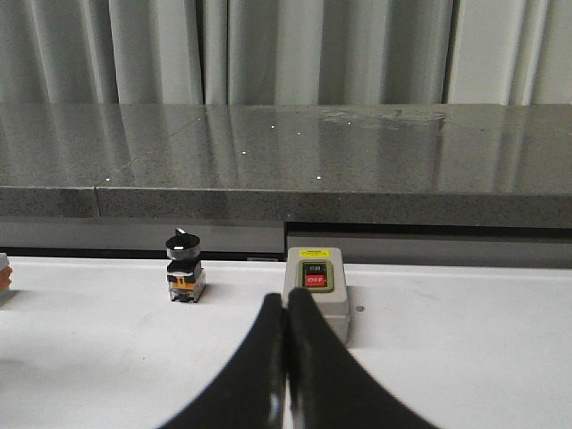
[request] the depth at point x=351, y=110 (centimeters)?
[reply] approximately 98.8 cm
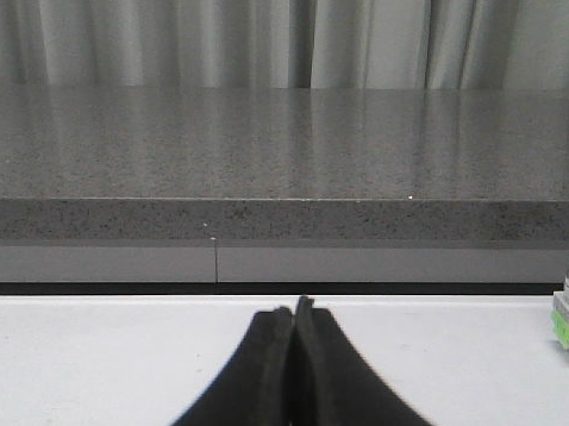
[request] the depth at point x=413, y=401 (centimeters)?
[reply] approximately 41.1 cm
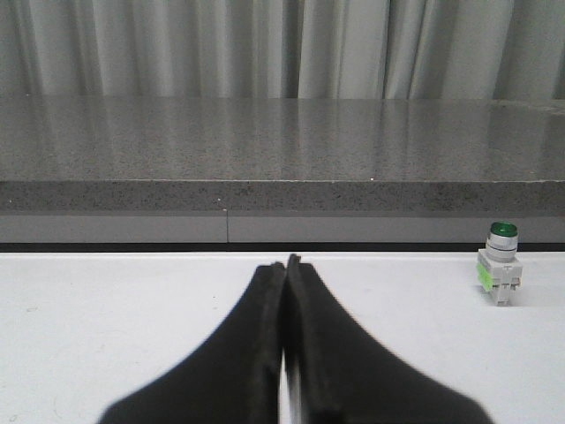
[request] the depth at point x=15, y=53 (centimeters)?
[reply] approximately 112.1 cm
